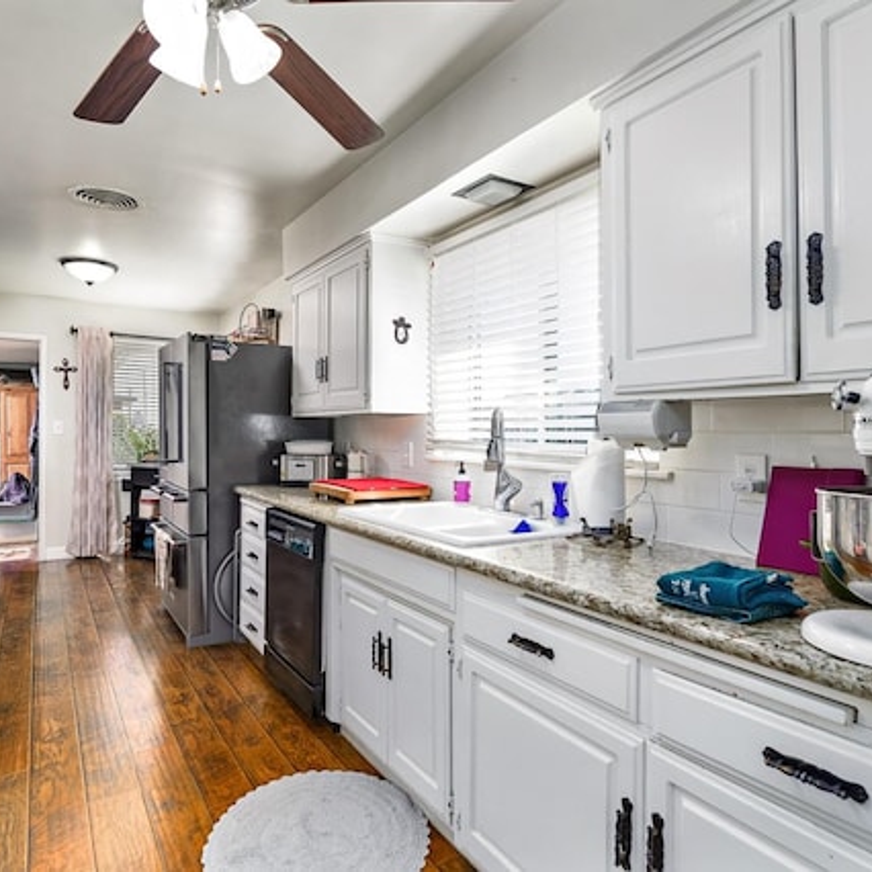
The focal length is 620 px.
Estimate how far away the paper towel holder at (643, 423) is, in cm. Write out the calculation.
Endpoints: (596, 422), (692, 426)
Real span ≈ 26.2 cm
Span in pixels = √((692 - 596)² + (426 - 422)²) = 96 px
Distance = focal length × real span / span in pixels = 620 × 26.2 / 96 = 169.2 cm
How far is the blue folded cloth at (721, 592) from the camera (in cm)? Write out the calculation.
Endpoints: (658, 578), (804, 607)
Real span ≈ 26.8 cm
Span in pixels = √((804 - 658)² + (607 - 578)²) = 149 px
Distance = focal length × real span / span in pixels = 620 × 26.8 / 149 = 111.5 cm
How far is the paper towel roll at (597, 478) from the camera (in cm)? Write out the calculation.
Endpoints: (597, 440), (597, 528)
Real span ≈ 26.0 cm
Span in pixels = 528 - 440 = 88 px
Distance = focal length × real span / span in pixels = 620 × 26.0 / 88 = 183.2 cm
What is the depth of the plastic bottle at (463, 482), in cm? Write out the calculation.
Endpoints: (462, 462), (461, 503)
Real span ≈ 18.7 cm
Span in pixels = √((462 - 461)² + (503 - 462)²) = 41 px
Distance = focal length × real span / span in pixels = 620 × 18.7 / 41 = 282.8 cm
